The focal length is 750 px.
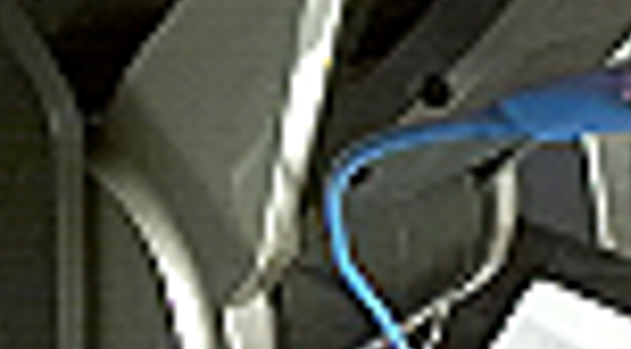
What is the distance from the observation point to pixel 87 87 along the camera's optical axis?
0.951 feet

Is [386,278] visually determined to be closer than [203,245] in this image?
No

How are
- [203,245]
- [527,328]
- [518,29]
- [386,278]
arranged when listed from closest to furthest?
[518,29] → [203,245] → [386,278] → [527,328]

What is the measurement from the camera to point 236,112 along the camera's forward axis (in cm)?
20.3

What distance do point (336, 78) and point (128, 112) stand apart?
68 millimetres

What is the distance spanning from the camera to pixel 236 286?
0.694ft

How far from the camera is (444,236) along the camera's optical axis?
0.293 m

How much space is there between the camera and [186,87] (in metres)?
0.210

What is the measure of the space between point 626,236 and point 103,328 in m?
1.878

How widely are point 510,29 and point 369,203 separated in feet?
0.273

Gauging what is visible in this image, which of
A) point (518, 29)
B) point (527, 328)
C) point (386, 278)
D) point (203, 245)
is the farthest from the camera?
point (527, 328)

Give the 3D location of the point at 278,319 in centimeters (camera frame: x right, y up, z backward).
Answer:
(-1.2, -4.4, -22.8)

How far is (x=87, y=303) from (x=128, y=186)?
53mm

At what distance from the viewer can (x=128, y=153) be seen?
0.744 feet

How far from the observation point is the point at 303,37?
0.192m

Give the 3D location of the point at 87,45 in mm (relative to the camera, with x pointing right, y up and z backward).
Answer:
(-91, 52, -288)

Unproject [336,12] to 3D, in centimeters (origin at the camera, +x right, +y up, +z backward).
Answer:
(0.5, 4.1, -19.1)

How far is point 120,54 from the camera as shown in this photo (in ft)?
0.988

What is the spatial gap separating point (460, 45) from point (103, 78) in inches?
6.63

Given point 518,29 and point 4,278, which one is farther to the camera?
point 4,278

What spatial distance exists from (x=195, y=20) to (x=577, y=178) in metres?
1.711

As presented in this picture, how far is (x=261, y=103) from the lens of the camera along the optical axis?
0.199m
